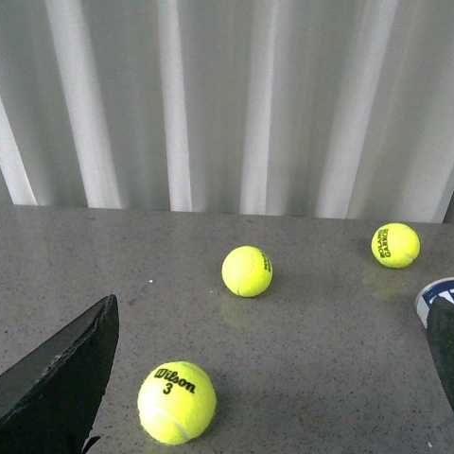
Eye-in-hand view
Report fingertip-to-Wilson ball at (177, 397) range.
24.5 cm
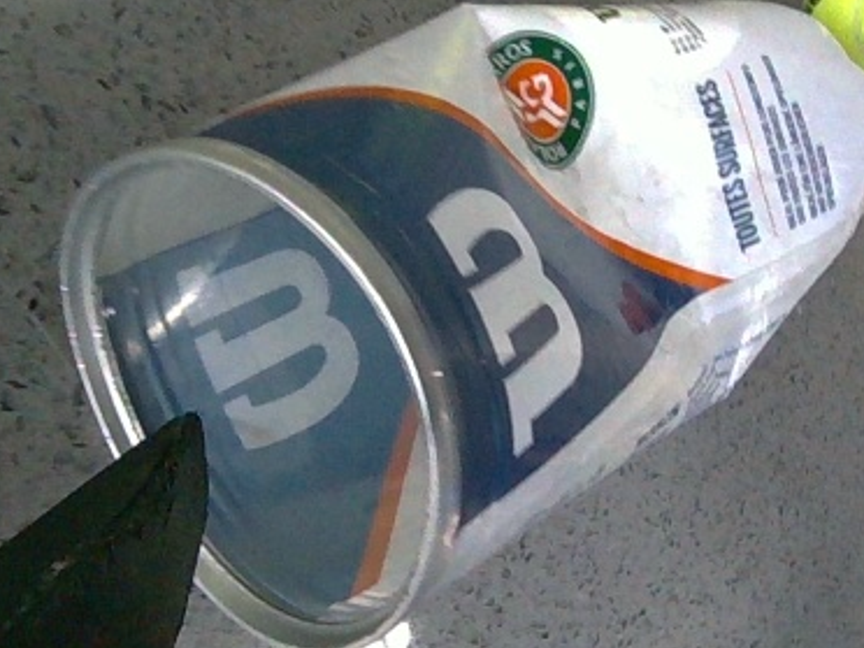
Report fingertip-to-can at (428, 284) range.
3.2 cm
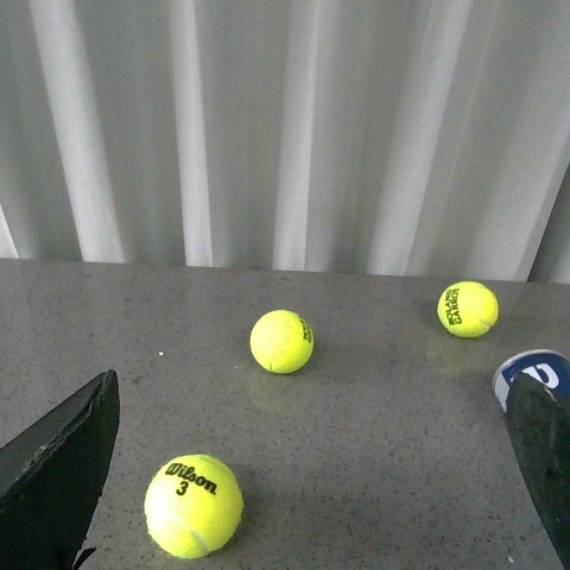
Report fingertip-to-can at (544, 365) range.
35.2 cm
